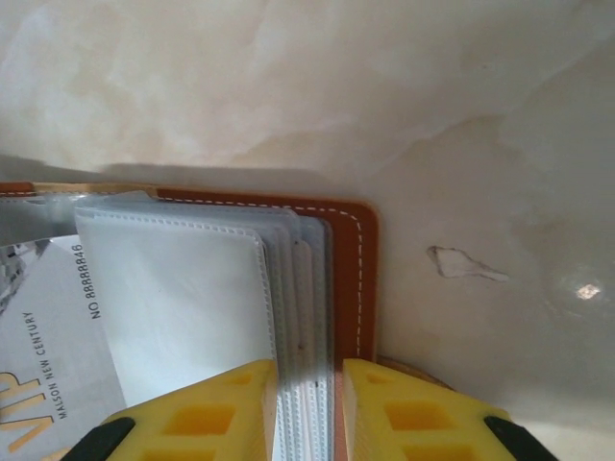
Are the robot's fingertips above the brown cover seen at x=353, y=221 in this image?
No
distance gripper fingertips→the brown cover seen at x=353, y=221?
Approximately 4.1 centimetres
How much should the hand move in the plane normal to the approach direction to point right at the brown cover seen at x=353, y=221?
Right: 0.9 centimetres; up: 3.9 centimetres
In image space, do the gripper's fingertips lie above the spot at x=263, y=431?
Yes
